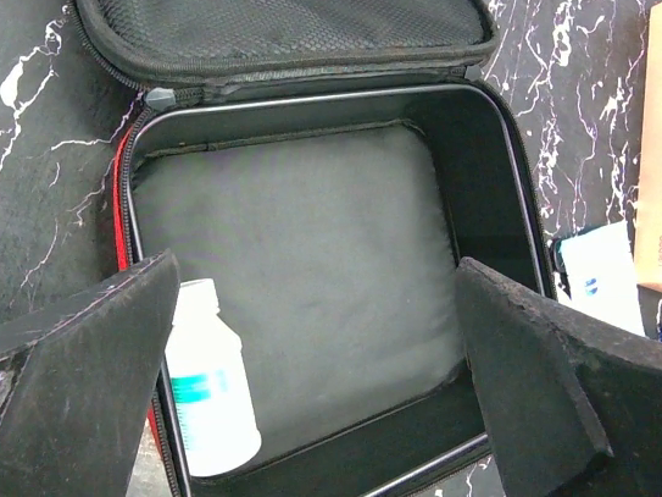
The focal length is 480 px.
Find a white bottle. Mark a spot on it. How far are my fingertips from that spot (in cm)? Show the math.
Where the fingertips would meet: pixel (313, 268), depth ~ 14.9 cm
White bottle: pixel (218, 426), depth ~ 25.2 cm
Forward = object depth - fingertip depth = 25.2 - 14.9 = 10.3 cm
Right of the fingertips ~ -5.1 cm
Down from the fingertips ~ 9.7 cm
Total distance = sqrt(forward**2 + right**2 + down**2) = sqrt(10.3**2 + (-5.1)**2 + 9.7**2) = 15.0 cm
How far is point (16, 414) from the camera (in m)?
0.072
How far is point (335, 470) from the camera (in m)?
0.278
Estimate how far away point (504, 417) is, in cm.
10.8
